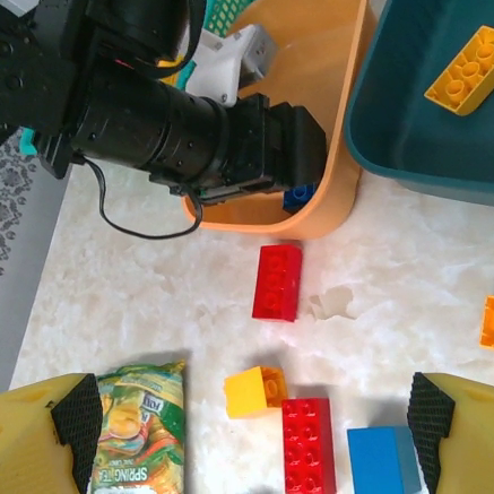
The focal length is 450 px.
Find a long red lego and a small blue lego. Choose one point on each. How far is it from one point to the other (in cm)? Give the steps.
Long red lego: at (310, 471), depth: about 30.8 cm
Small blue lego: at (382, 455), depth: about 27.0 cm
Gap across the image: about 5.0 cm
Depth gap = 30.8 - 27.0 = 3.8 cm
Total distance = sqrt(gap across the image^2 + depth gap^2) = sqrt(5.0^2 + 3.8^2) = 6.3 cm
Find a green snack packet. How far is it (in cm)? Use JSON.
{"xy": [138, 459], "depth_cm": 40.0}
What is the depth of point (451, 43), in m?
0.36
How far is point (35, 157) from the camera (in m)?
0.76
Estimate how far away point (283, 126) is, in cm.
30.8
